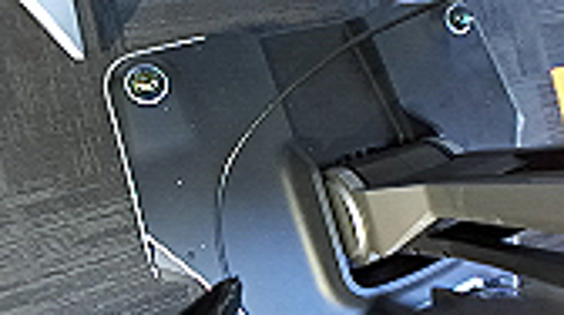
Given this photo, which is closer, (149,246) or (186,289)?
(149,246)

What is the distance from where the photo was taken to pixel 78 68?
0.630 metres

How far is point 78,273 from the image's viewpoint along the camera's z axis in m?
0.611

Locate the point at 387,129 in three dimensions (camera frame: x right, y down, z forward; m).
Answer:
(0.184, -0.062, 0.504)

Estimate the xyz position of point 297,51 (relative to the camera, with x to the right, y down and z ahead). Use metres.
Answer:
(0.033, -0.195, 0.515)

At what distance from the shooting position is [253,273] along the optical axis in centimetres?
38.6

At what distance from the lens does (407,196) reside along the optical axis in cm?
27.2

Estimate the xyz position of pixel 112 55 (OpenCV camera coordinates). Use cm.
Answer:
(-35.7, -23.9, 64.8)

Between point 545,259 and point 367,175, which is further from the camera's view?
point 367,175

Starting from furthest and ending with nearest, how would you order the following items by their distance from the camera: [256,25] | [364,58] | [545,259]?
[256,25] > [364,58] > [545,259]

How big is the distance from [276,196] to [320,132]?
0.438 feet

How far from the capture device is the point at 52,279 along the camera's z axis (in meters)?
0.598

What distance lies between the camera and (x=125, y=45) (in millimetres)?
658

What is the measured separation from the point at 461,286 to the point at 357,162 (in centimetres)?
25.4

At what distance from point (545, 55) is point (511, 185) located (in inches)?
46.15

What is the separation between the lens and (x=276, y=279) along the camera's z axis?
38.9 cm

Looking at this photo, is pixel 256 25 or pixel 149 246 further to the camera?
pixel 256 25

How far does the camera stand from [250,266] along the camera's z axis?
0.387 m

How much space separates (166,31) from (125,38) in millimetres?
87

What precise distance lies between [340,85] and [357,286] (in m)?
0.317

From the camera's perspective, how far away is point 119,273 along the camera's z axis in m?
0.630

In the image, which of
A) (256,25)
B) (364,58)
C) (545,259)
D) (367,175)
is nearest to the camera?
(545,259)

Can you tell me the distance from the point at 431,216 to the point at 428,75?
348mm
